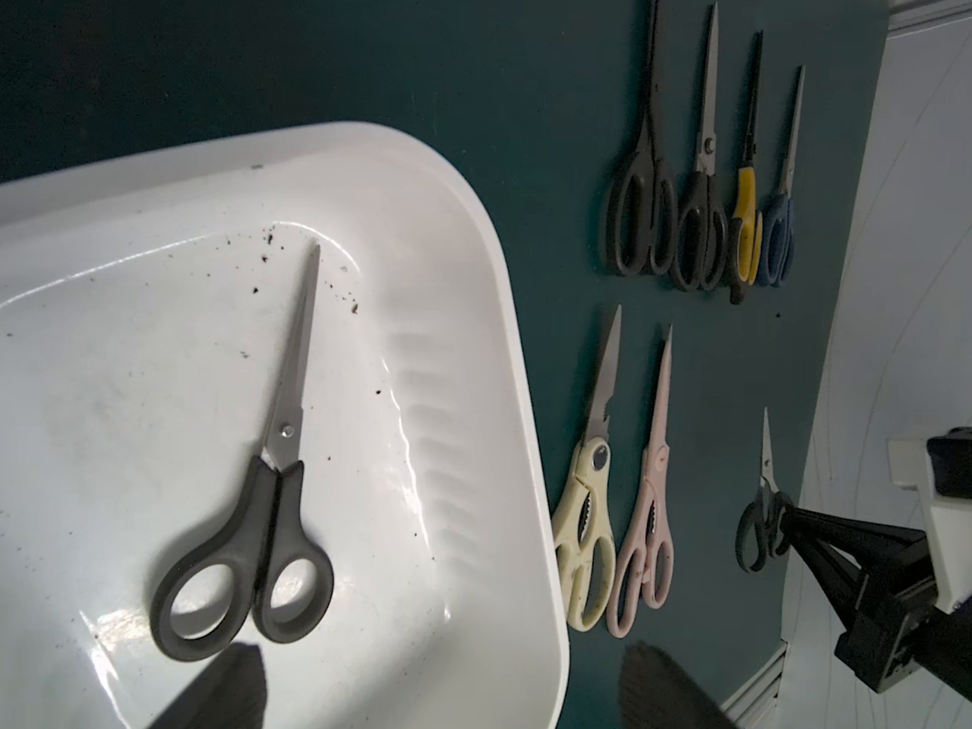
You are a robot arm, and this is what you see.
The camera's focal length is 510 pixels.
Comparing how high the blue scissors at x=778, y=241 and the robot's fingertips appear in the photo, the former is higher.
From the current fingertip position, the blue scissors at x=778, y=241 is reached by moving 26.6 cm to the right, 0.3 cm up and 34.9 cm forward.
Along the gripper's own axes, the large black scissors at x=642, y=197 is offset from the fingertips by 10.8 cm to the right, 4.9 cm up and 23.3 cm forward.
